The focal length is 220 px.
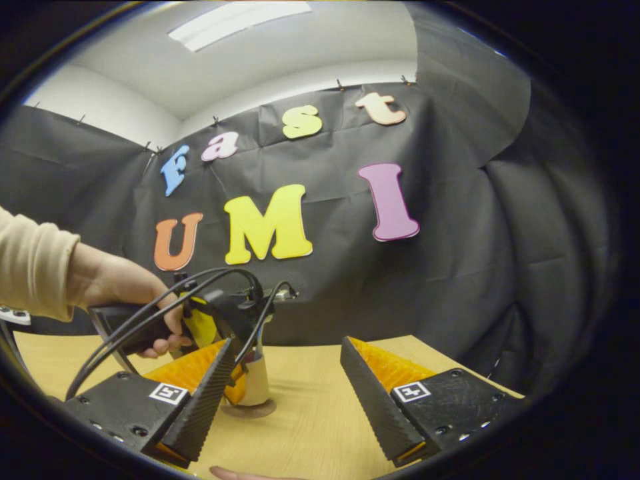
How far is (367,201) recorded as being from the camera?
69.9 centimetres

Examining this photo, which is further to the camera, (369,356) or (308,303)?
(308,303)

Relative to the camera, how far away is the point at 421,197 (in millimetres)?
652

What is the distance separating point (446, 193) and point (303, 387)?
76.7 centimetres

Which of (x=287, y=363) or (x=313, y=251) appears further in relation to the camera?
(x=313, y=251)

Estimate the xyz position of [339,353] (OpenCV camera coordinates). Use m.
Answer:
(0.071, 0.384, 0.557)

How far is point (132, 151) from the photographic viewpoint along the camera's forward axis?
38.59 inches

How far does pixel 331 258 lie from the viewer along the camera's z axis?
696 mm

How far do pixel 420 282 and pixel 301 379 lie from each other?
46.9 centimetres

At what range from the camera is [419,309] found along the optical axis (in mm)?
605

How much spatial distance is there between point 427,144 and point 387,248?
49.9 centimetres

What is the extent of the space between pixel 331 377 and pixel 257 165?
955 millimetres

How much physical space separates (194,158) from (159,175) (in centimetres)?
33.4

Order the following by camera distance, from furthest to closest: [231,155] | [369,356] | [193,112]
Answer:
1. [193,112]
2. [231,155]
3. [369,356]

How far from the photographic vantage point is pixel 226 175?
3.000ft

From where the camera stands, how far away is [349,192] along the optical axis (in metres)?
0.74

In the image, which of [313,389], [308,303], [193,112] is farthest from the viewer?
[193,112]

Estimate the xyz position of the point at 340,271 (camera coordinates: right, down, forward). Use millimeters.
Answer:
(67, 115, 678)

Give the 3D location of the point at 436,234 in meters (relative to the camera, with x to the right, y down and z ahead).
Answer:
(0.381, -0.023, 0.622)

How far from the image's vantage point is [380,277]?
2.129 feet

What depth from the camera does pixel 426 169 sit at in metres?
0.67

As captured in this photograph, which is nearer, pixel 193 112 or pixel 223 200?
pixel 223 200

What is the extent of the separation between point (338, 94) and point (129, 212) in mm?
1540
